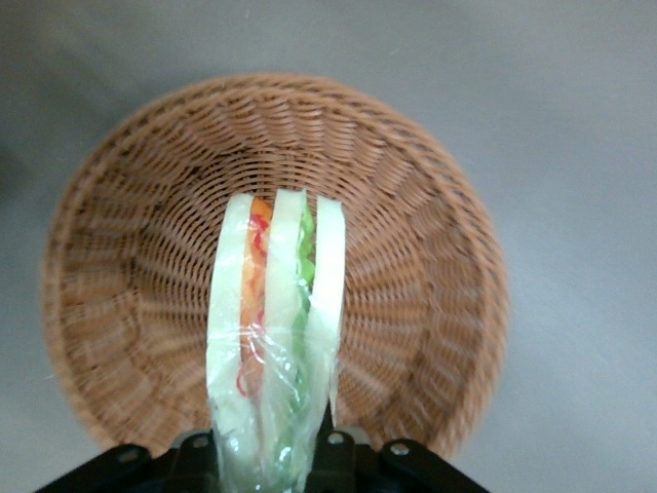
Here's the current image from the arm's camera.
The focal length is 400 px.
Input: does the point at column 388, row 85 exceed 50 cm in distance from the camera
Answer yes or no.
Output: No.
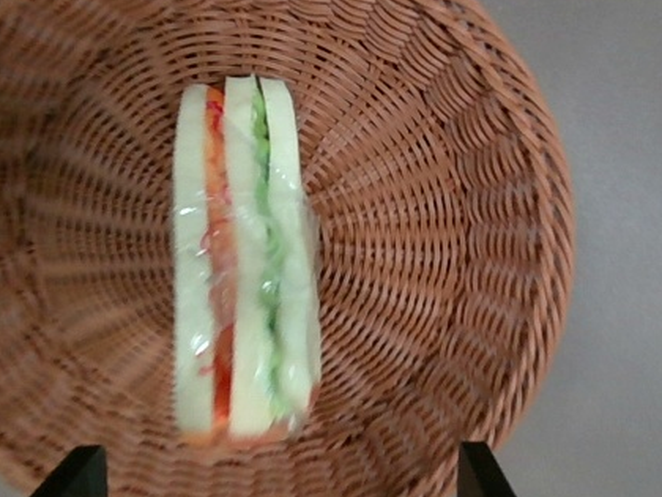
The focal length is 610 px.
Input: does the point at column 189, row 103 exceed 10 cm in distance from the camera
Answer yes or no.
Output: Yes.
